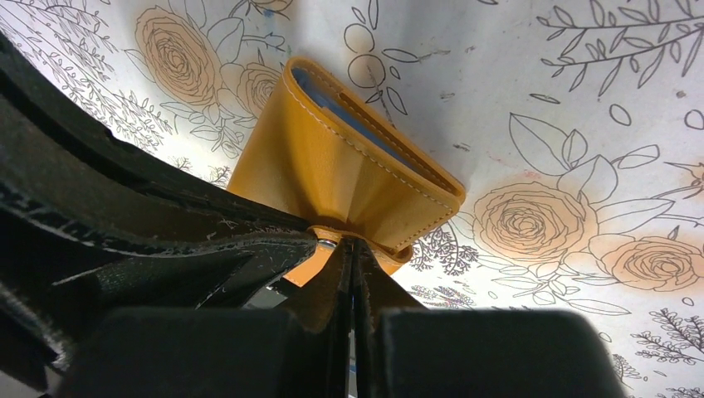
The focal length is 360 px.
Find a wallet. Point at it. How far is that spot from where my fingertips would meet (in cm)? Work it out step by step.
Where the fingertips would meet: pixel (353, 247), depth: about 14.9 cm
Wallet: pixel (330, 166), depth: about 12.3 cm
Forward = object depth - fingertip depth = 12.3 - 14.9 = -2.6 cm
Right of the fingertips: about -0.8 cm
Down from the fingertips: about -3.1 cm
Distance = sqrt(forward^2 + right^2 + down^2) = sqrt((-2.6)^2 + (-0.8)^2 + (-3.1)^2) = 4.1 cm
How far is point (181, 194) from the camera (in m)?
0.10
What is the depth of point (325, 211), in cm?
13.9
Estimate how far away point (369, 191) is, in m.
0.12
